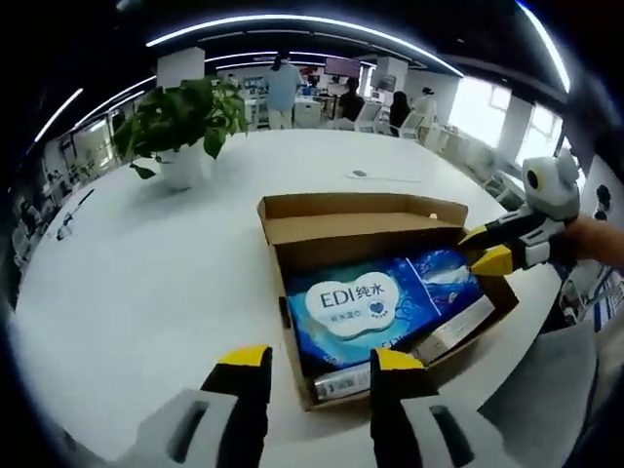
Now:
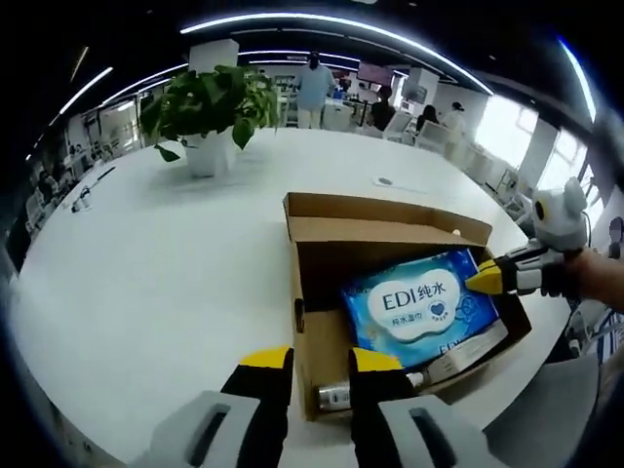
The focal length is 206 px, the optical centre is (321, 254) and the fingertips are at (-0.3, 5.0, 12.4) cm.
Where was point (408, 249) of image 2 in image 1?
[386, 238]
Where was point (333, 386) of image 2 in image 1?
[327, 377]
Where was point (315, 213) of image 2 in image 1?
[291, 213]
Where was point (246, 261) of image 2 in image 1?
[229, 269]
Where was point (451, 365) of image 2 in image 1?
[440, 344]
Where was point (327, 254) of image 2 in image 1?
[305, 254]
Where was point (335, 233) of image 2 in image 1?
[313, 231]
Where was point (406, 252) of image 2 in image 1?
[385, 241]
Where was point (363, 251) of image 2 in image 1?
[340, 246]
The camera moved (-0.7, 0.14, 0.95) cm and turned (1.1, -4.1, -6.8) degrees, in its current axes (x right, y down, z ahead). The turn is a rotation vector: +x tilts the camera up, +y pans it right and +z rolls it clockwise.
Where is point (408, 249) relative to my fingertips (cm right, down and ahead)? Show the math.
In image 1: (386, 238)
Lens distortion: small
Without the rotation = (386, 238) rotated by (-1.1, 4.1, 6.8) degrees = (404, 250)
Parallax in x = 404 - 408 = -4 px, too small to triangulate
Depth by eye: about 22.3 cm
Right of the camera: about 10.0 cm
Down from the camera: about -0.6 cm
Offset = (right, down, depth) - fingertips = (10.0, -0.6, 22.3) - (-0.3, 5.0, 12.4) = (10.3, -5.6, 9.9) cm
Would the fingertips close on that exact spot? no
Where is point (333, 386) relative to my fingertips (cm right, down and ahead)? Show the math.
In image 1: (327, 377)
Lens distortion: too large to triangulate
Depth by eye: about 15.9 cm
Right of the camera: about 1.1 cm
Down from the camera: about 12.0 cm
Offset = (right, down, depth) - fingertips = (1.1, 12.0, 15.9) - (-0.3, 5.0, 12.4) = (1.4, 7.0, 3.5) cm
Would the fingertips close on that exact spot? no
